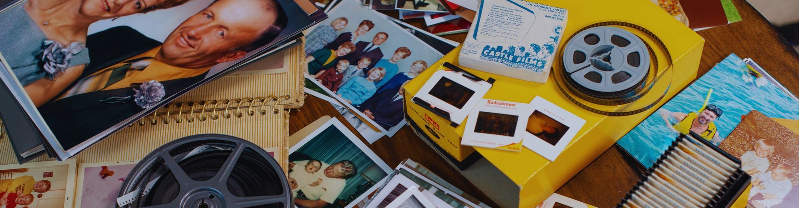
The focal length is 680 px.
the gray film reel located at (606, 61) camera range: 58.3 cm
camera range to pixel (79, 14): 66.1 cm
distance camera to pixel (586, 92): 57.4 cm
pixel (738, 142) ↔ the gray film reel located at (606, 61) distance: 15.6 cm
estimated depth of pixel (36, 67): 62.8 cm
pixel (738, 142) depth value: 62.3 cm
